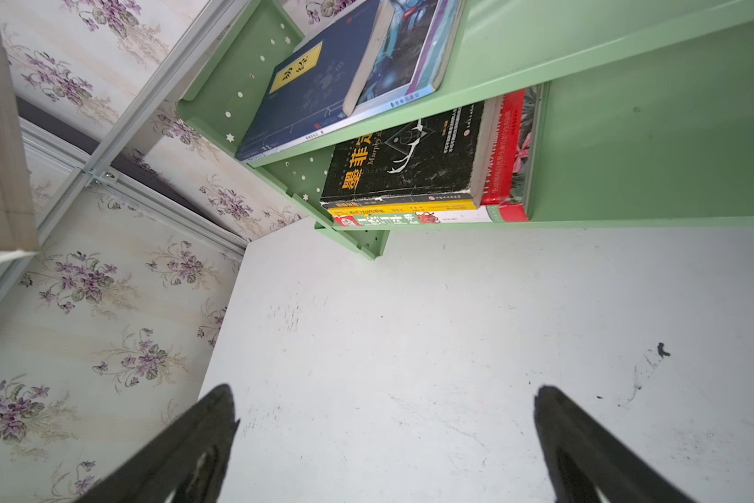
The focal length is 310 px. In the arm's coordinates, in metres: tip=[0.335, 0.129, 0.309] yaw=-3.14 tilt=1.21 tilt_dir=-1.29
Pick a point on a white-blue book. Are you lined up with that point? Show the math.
White-blue book: at (411, 38)
Where the gripper would land, going straight down: (569, 451)
Error right in the picture ≈ 0.021 m (measured parallel to the ground, though from here the point appears left of the landing spot)
Error up in the picture ≈ 0.232 m
Picture right, in the arm's axes = (cos(yaw), sin(yaw)) = (cos(-3.14), sin(-3.14)) = (-1.000, -0.002)
Picture up, in the arm's axes = (-sin(yaw), cos(yaw)) = (0.002, -1.000)
Move = error right × picture right + error up × picture up = 0.021 × (-1.000, -0.002) + 0.232 × (0.002, -1.000) = (-0.021, -0.232) m
New position = tip + move = (0.335, 0.129) + (-0.021, -0.232) = (0.314, -0.103) m
Distance to move = √((-0.021)² + (-0.232)²) = 0.233 m
Lined up (within 0.02 m)? 0.233 ≥ 0.02, so no
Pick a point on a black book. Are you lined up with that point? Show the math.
Black book: at (402, 157)
Where the gripper would land, going straight down: (569, 451)
Error right in the picture ≈ -0.050 m
Error up in the picture ≈ 0.243 m
Picture right, in the arm's axes = (cos(yaw), sin(yaw)) = (cos(-3.14), sin(-3.14)) = (-1.000, -0.002)
Picture up, in the arm's axes = (-sin(yaw), cos(yaw)) = (0.002, -1.000)
Move = error right × picture right + error up × picture up = -0.050 × (-1.000, -0.002) + 0.243 × (0.002, -1.000) = (0.050, -0.243) m
New position = tip + move = (0.335, 0.129) + (0.050, -0.243) = (0.385, -0.114) m
Distance to move = √(0.050² + (-0.243)²) = 0.248 m
Lined up (within 0.02 m)? 0.248 ≥ 0.02, so no
